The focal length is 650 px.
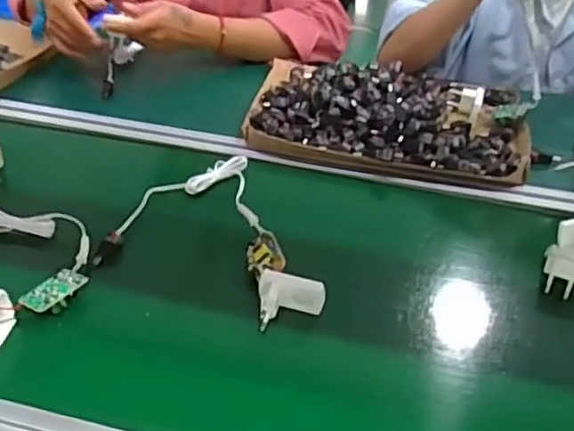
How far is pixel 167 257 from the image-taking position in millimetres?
717

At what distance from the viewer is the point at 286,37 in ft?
3.476

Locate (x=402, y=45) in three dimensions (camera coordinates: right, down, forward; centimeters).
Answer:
(17.6, -25.8, 98.8)

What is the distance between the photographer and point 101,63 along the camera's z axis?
42.00 inches

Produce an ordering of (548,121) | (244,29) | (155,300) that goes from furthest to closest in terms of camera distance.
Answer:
(244,29) > (548,121) > (155,300)

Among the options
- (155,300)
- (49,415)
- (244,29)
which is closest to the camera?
(49,415)

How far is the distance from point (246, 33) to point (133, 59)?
0.636 feet

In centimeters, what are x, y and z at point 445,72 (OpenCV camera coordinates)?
(28.2, -25.4, 115.4)

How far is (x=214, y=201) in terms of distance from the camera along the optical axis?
0.760 metres

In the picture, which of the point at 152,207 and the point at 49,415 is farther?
the point at 152,207

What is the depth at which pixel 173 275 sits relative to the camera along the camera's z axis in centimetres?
71.5

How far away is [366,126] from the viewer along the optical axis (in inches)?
32.42

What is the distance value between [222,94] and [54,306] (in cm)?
62.4

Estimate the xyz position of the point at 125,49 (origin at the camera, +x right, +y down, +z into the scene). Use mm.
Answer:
(-263, -269, 1061)

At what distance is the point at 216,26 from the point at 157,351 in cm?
54.0

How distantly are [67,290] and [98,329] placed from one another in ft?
0.270

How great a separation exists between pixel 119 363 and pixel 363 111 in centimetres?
42.5

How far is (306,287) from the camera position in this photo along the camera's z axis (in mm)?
589

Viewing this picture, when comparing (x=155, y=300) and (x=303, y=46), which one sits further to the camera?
(x=303, y=46)

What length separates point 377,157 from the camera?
80.8 centimetres

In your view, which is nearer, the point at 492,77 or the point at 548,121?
the point at 548,121

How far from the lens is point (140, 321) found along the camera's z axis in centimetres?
68.5

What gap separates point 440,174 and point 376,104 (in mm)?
126
